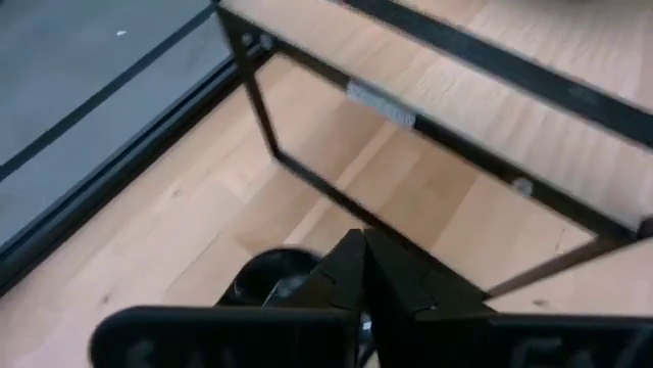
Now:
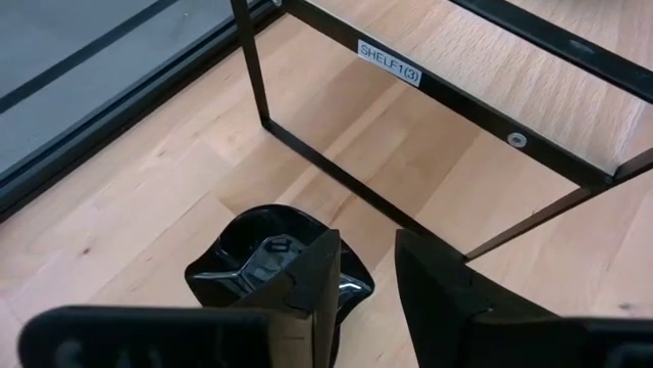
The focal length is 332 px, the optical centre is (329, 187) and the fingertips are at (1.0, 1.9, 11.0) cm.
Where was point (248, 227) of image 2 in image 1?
[261, 272]
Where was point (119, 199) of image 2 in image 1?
[136, 244]
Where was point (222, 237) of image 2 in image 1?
[237, 283]
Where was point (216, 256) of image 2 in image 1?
[232, 299]
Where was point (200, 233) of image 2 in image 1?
[216, 274]
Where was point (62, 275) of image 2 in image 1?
[84, 325]
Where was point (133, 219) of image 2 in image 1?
[150, 263]
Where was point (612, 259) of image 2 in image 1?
out of view
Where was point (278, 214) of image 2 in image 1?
[290, 259]
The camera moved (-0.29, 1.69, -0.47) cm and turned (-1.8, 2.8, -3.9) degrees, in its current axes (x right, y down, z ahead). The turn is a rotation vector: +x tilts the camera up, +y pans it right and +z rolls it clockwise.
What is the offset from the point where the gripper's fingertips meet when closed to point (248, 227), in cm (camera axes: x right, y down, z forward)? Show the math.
Same point in image 1: (261, 272)
Lens distortion: small
Without the rotation = (261, 272) rotated by (1.8, -2.8, 3.9) degrees = (239, 257)
Disparity in y = 257 - 227 = 30 px
Pixels from centre = 257 - 187 = 70 px
Depth = (focal length × move down - pixels from centre × move ahead) / disparity = (332 × 1.69 - 70 × (-0.47)) / 30 = (561.08 - (-32.9)) / 30 = 593.98 / 30 = 19.8 cm
Right of the camera = (x - centre x) × depth / focal length = (248 - 329) × 19.8 / 332 = -4.8 cm
Down from the camera = (y - centre y) × depth / focal length = (227 - 187) × 19.8 / 332 = 2.4 cm
From the fingertips = (right, down, depth) - fingertips = (-4.8, 2.4, 19.8) - (1.0, 1.9, 11.0) = (-5.8, 0.5, 8.8) cm
Between the fingers? no
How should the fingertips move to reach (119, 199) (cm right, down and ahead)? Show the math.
Same point in image 1: (136, 244)
Lens distortion: small
Without the rotation = (136, 244) rotated by (1.8, -2.8, 3.9) degrees = (111, 221)
Disparity in y = 221 - 199 = 22 px
Pixels from centre = 221 - 187 = 34 px
Depth = (focal length × move down - pixels from centre × move ahead) / disparity = (332 × 1.69 - 34 × (-0.47)) / 22 = (561.08 - (-15.98)) / 22 = 577.06 / 22 = 26.2 cm
Right of the camera = (x - centre x) × depth / focal length = (119 - 329) × 26.2 / 332 = -16.6 cm
Down from the camera = (y - centre y) × depth / focal length = (199 - 187) × 26.2 / 332 = 0.9 cm
From the fingertips = (right, down, depth) - fingertips = (-16.6, 0.9, 26.2) - (1.0, 1.9, 11.0) = (-17.6, -1.0, 15.2) cm
Between the fingers? no
